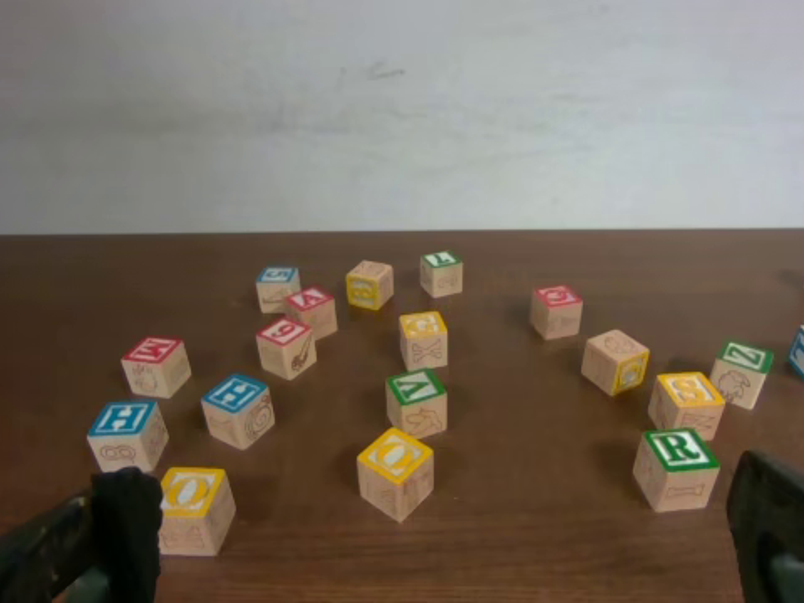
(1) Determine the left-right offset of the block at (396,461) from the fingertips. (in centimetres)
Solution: 1.7 centimetres to the left
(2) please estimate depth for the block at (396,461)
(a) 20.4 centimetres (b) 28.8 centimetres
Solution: (b)
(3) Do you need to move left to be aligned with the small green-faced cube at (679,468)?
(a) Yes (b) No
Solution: (b)
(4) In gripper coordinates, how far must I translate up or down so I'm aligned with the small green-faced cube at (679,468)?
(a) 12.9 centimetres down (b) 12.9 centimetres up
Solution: (a)
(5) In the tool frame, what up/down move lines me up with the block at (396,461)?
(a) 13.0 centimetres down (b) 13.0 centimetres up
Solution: (a)
